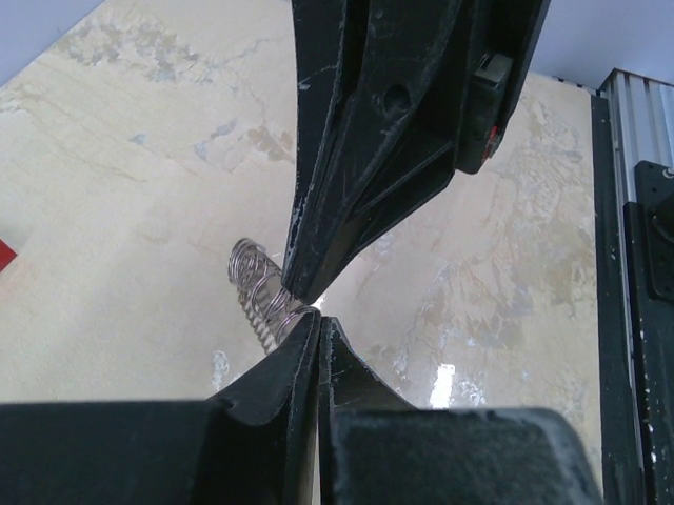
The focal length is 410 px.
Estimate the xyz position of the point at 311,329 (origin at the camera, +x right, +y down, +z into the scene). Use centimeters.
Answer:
(-1.0, 2.2, 12.4)

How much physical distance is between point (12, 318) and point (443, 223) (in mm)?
410

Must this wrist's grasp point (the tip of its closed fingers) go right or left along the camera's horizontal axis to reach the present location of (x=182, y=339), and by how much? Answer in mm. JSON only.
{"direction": "left", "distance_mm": 130}

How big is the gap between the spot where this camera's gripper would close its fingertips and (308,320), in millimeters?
14

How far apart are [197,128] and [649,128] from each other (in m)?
0.601

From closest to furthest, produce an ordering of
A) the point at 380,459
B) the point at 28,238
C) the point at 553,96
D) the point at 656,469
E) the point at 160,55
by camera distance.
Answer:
the point at 380,459, the point at 656,469, the point at 28,238, the point at 160,55, the point at 553,96

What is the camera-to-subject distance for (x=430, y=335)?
1.240 ft

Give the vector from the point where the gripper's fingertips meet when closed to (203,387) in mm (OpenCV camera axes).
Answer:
(-106, 83, 184)

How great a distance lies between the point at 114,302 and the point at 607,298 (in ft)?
1.574

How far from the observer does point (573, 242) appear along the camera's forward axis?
0.453 m

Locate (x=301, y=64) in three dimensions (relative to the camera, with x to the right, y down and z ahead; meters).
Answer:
(-0.013, -0.057, 0.122)

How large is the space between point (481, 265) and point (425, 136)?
0.302m

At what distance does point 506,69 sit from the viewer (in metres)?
0.124

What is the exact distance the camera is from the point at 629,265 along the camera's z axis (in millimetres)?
447

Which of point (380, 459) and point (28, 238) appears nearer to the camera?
point (380, 459)

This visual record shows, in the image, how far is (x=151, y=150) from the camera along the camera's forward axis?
0.448 m

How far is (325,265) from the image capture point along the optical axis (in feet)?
0.471

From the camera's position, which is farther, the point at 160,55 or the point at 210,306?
the point at 160,55

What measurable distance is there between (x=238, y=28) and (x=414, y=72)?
0.571 metres

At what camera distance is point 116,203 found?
410 mm

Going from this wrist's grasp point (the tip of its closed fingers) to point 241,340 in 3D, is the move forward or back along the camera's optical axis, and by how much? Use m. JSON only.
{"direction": "forward", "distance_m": 0.207}

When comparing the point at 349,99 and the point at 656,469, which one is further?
the point at 656,469

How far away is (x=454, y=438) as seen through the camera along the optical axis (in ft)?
0.106

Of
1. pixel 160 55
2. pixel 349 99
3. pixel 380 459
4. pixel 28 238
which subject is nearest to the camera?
pixel 380 459

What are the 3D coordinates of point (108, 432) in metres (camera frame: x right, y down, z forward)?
(-0.019, 0.014, 0.032)

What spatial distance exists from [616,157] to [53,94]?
0.705 m

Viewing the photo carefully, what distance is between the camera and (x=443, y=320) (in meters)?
0.386
